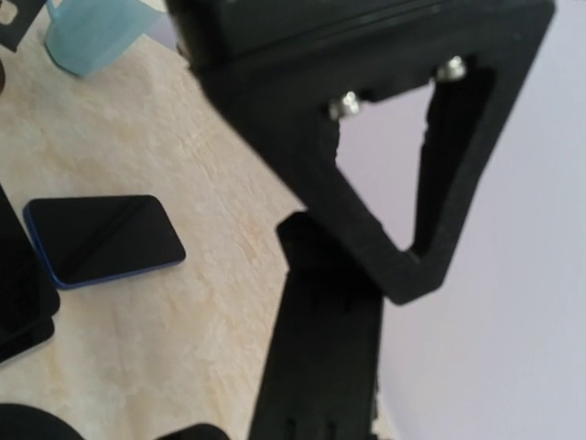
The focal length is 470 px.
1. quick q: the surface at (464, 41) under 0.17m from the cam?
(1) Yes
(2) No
1
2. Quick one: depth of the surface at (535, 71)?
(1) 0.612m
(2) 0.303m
1
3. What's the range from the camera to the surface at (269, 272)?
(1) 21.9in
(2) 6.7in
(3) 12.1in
1
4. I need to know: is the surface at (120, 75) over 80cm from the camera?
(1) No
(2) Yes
1
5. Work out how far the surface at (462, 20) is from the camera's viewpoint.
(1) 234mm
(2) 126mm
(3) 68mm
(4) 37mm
3
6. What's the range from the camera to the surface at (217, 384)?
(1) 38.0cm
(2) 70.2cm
1
